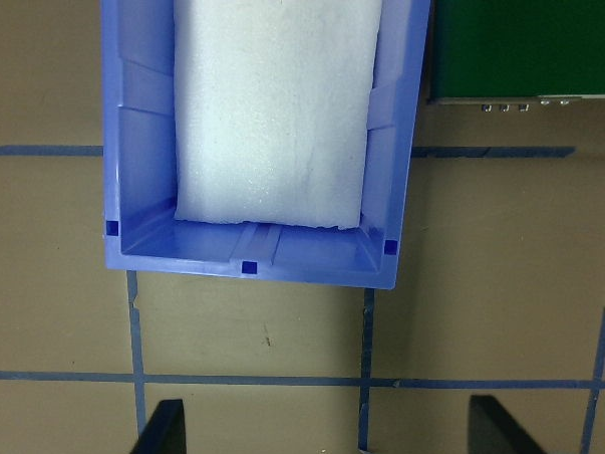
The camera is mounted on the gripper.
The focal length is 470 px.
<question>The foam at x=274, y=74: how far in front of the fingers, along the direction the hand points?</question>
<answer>243 mm.</answer>
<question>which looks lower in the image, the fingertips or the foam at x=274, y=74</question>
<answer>The fingertips.</answer>
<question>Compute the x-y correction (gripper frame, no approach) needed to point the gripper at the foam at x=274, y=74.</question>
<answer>24 mm to the left; 169 mm up.</answer>
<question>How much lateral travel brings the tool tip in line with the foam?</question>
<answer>24 mm to the left.</answer>
